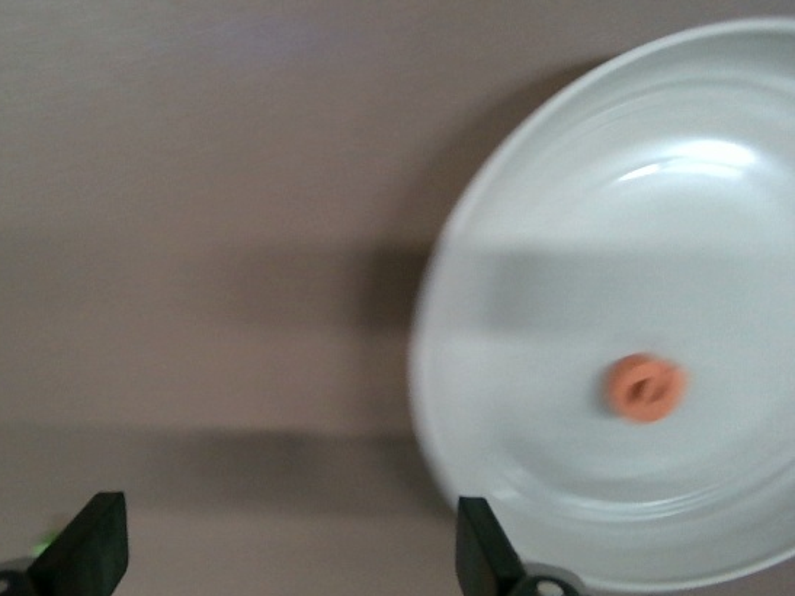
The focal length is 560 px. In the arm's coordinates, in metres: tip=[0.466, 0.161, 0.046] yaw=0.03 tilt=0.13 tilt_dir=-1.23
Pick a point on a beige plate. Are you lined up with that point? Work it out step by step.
Beige plate: at (548, 288)
Spot straight below the gripper: (298, 427)
Error right in the picture ≈ 0.091 m
Error up in the picture ≈ 0.053 m
Picture right, in the arm's axes = (cos(yaw), sin(yaw)) = (cos(0.03), sin(0.03)) = (1.000, 0.030)
Picture up, in the arm's axes = (-sin(yaw), cos(yaw)) = (-0.030, 1.000)
Move = error right × picture right + error up × picture up = 0.091 × (1.000, 0.030) + 0.053 × (-0.030, 1.000) = (0.089, 0.056) m
Target = tip + move = (0.466, 0.161) + (0.089, 0.056) = (0.555, 0.217) m
Length of the move = √(0.089² + 0.056²) = 0.105 m
Lined up (within 0.02 m)? 0.105 ≥ 0.02, so no
